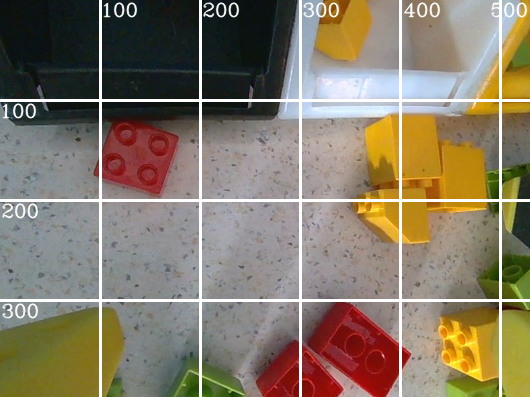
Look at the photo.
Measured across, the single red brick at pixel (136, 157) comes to 1.3 inches.
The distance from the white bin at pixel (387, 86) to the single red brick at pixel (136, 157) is 5.3 inches.
